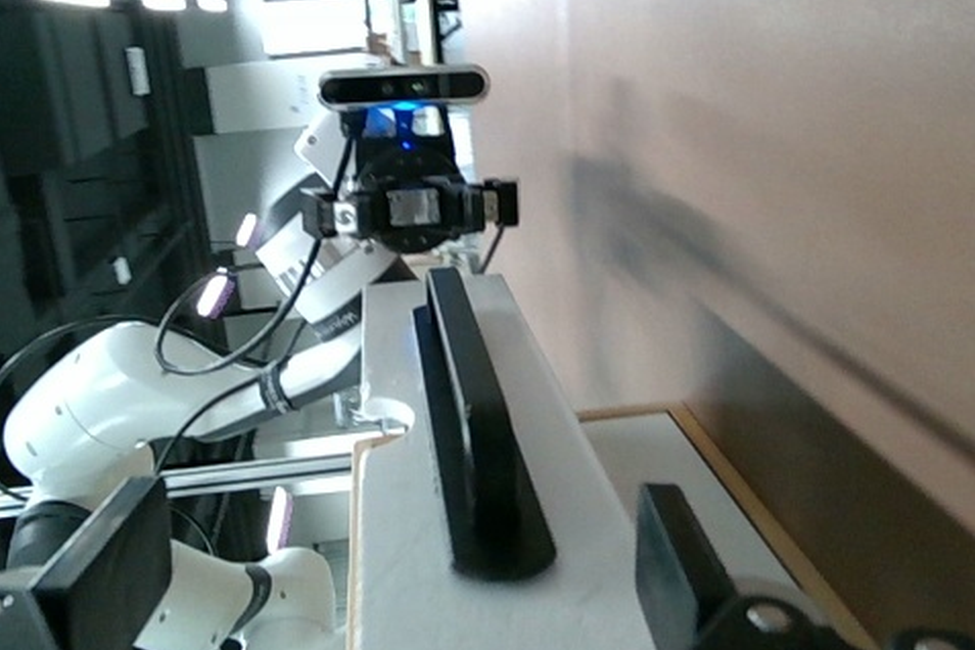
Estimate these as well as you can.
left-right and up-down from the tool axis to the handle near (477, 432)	Right by 1.7cm / down by 2.6cm.
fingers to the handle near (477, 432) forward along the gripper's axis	9.7cm.
